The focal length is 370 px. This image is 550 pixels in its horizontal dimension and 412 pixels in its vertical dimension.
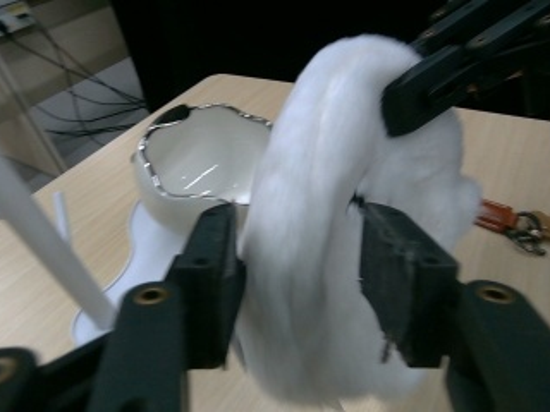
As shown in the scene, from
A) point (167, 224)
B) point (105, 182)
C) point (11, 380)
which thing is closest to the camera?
point (11, 380)

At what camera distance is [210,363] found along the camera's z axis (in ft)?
0.25

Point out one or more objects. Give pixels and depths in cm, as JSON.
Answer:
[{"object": "keychain", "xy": [545, 227], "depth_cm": 31.9}]

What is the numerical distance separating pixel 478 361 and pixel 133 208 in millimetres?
387

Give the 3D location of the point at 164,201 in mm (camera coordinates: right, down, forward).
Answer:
(-85, -3, 285)

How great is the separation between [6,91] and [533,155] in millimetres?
1668

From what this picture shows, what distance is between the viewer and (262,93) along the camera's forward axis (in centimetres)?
60.7

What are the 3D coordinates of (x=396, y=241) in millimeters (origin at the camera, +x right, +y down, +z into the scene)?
(26, 8, 82)

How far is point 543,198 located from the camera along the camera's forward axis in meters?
0.36

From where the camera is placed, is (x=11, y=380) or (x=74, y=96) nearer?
(x=11, y=380)

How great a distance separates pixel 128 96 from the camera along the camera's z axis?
6.267ft

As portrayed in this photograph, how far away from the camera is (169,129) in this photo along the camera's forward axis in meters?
0.32

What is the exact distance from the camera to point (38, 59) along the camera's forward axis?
1.42m

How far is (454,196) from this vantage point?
176mm

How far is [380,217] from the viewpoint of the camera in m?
0.09

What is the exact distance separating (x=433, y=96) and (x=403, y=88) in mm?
15

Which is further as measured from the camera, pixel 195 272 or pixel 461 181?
pixel 461 181

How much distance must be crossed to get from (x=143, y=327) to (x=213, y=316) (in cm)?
1.7
